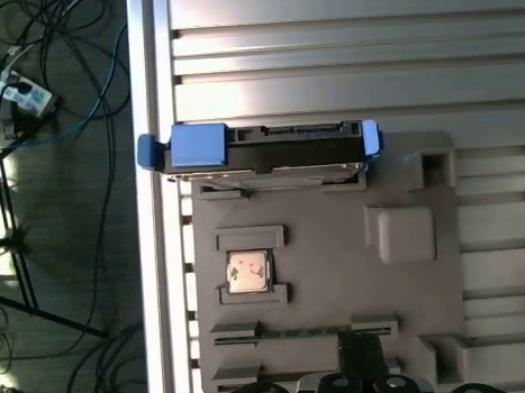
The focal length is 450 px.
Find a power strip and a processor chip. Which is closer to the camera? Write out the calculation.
Power strip: at (36, 101), depth ~ 118.5 cm
Processor chip: at (249, 267), depth ~ 35.8 cm
Depths: 35.8 < 118.5
Closer: processor chip
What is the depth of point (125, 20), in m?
1.218
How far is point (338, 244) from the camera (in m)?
0.367
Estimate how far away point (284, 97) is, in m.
0.380
